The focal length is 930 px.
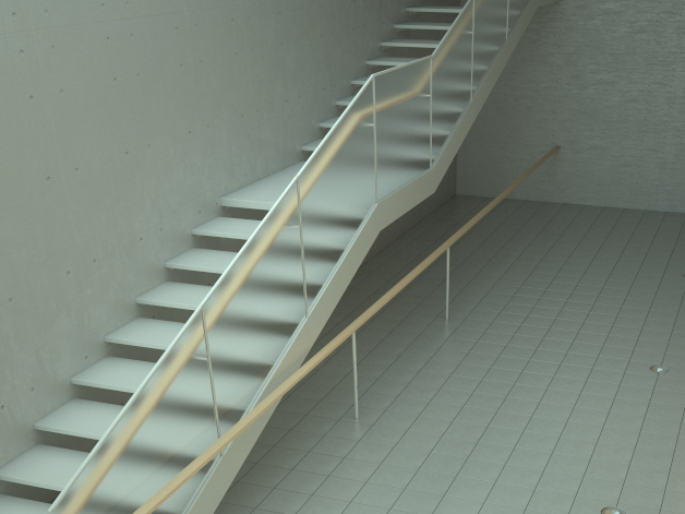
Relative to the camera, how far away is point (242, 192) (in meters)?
9.49

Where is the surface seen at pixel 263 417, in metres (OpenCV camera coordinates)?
(-0.59, 1.14, 6.83)

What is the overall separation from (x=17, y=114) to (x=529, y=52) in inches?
398

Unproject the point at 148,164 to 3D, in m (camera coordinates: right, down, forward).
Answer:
(-1.54, -0.68, 8.24)

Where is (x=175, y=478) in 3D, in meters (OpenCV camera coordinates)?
(-1.03, 1.31, 5.62)

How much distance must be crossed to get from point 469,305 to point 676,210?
219 inches

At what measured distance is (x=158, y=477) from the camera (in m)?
5.62

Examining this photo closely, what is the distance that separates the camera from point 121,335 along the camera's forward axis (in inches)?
303

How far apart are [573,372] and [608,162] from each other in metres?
6.92

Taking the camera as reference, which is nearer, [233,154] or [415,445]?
[415,445]

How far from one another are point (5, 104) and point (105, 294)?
1563 mm

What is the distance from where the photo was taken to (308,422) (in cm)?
825

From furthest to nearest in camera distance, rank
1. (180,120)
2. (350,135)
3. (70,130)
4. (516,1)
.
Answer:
1. (516,1)
2. (180,120)
3. (350,135)
4. (70,130)

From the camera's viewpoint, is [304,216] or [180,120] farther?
[180,120]

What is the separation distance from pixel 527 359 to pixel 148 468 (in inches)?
197

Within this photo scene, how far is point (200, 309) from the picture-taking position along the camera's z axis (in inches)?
236

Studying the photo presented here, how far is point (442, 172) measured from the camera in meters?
10.4

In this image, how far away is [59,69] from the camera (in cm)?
725

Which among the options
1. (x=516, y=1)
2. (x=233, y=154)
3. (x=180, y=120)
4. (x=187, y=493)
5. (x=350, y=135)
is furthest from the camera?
(x=516, y=1)

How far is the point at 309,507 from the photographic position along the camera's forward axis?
269 inches

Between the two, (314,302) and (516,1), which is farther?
(516,1)

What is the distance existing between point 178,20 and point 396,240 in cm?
583

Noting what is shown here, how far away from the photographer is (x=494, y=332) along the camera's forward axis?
10.3 m
